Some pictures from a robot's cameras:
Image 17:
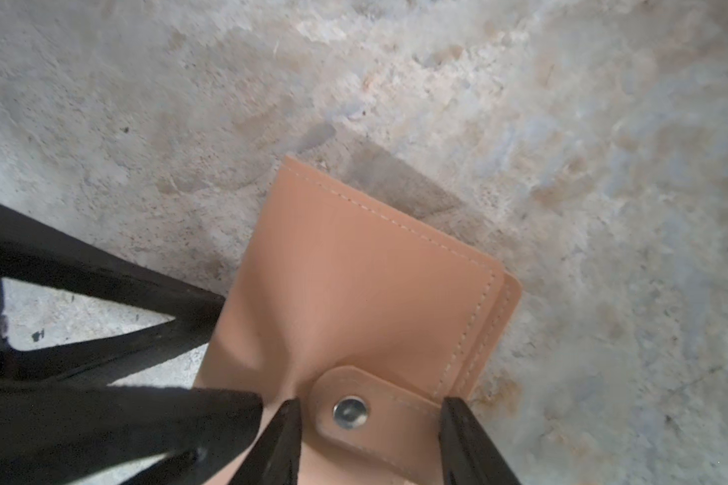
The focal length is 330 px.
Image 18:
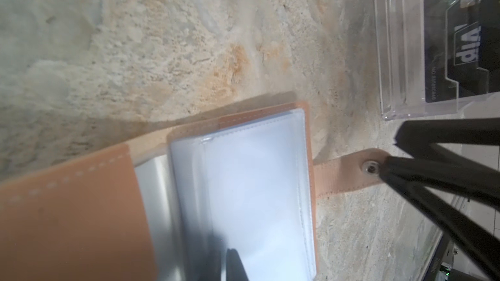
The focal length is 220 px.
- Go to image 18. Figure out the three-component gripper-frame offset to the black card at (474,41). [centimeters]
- Right by 20.2 centimetres, then up by 7.3 centimetres, then forward by 12.2 centimetres.
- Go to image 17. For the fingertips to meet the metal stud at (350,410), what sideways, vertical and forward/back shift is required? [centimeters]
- Left by 0.4 centimetres, then up by 0.9 centimetres, then back by 0.4 centimetres.
